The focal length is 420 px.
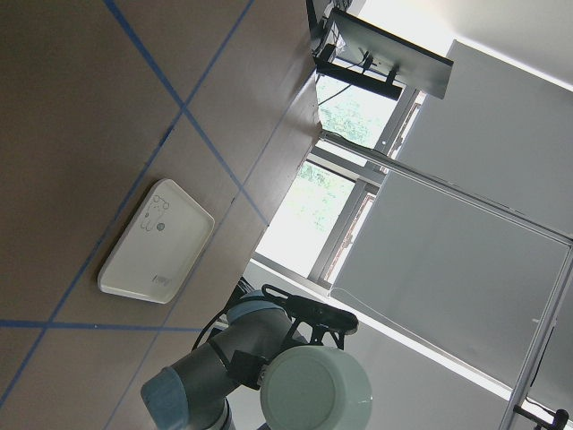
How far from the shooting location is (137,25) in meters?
0.526

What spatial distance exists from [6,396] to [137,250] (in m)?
0.291

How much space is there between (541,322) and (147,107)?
1.292 m

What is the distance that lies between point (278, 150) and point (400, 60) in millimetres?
421

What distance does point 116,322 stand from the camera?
2.663ft

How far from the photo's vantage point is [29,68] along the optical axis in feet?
1.392

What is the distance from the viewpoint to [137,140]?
62.6 centimetres

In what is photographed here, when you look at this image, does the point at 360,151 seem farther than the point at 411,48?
Yes

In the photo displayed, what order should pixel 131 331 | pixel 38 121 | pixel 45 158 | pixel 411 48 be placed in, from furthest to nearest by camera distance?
pixel 411 48 > pixel 131 331 > pixel 45 158 > pixel 38 121

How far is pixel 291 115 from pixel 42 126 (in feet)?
2.485

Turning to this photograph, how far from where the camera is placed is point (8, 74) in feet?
1.340

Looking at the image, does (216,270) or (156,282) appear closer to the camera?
(156,282)

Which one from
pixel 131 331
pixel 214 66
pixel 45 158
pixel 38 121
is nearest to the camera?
pixel 38 121

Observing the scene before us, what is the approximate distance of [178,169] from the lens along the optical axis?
2.509 feet

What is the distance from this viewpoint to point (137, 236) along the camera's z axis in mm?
739

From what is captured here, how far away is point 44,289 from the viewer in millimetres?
594

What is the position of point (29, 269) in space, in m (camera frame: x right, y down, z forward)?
(-0.342, 0.070, 0.550)

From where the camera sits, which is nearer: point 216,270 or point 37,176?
point 37,176

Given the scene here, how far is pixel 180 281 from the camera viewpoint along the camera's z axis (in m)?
0.984

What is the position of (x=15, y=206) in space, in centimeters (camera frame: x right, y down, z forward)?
(-31.8, -1.2, 48.7)

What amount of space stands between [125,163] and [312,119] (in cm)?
81.5

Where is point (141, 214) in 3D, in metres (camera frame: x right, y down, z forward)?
(-0.250, -0.004, 0.720)

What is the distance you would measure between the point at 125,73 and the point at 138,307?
0.503 meters
